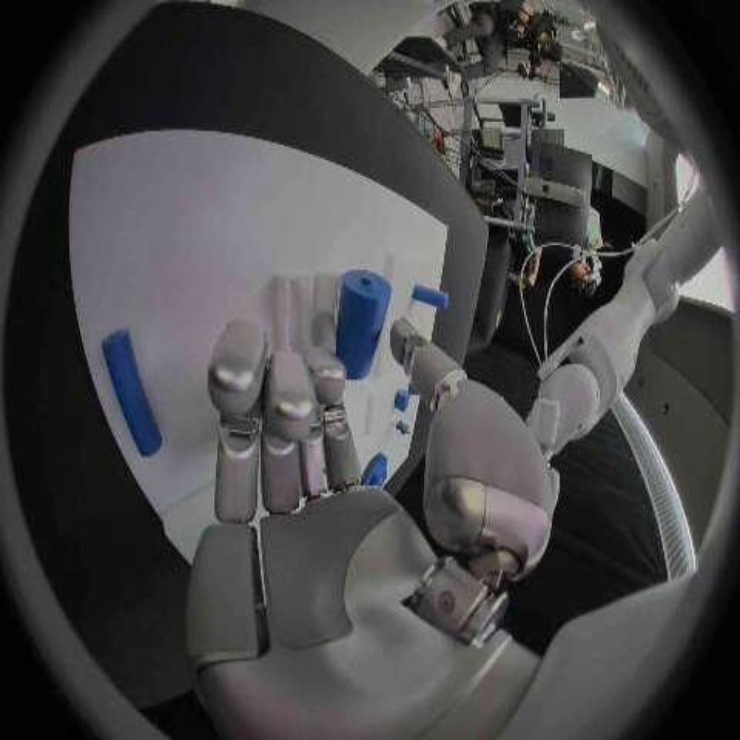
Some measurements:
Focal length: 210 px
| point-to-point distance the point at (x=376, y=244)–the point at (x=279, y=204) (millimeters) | 93 |
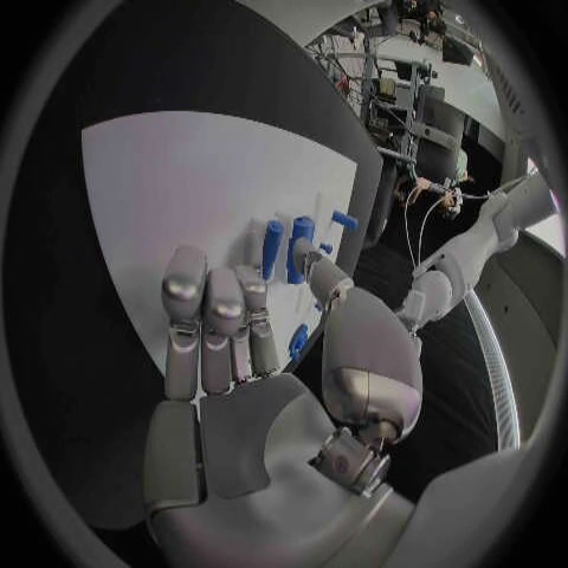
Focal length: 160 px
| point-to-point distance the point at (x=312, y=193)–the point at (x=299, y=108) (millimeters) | 86 |
